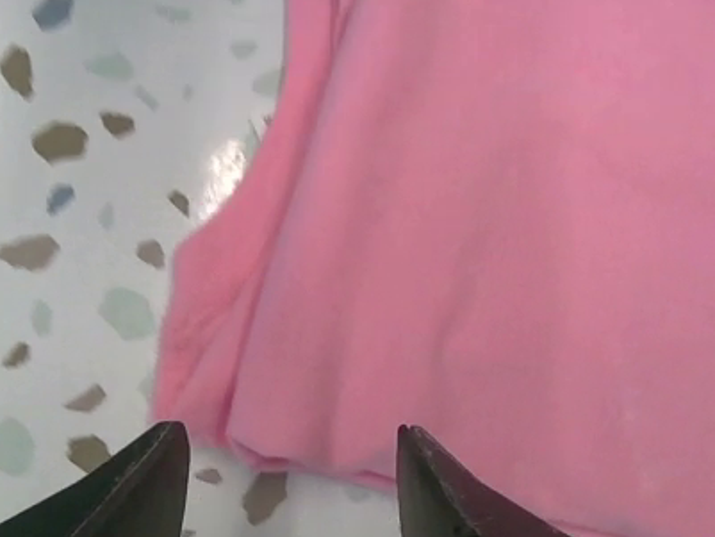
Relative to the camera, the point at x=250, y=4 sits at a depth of 26.0 cm.
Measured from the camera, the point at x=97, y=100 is 24.8 cm away.
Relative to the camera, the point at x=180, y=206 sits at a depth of 24.3 cm.
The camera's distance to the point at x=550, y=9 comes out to 24.1 cm.
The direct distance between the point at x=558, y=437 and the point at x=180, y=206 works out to 14.9 cm.
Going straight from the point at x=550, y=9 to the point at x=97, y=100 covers 15.9 cm.
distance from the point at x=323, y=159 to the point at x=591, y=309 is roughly 9.6 cm
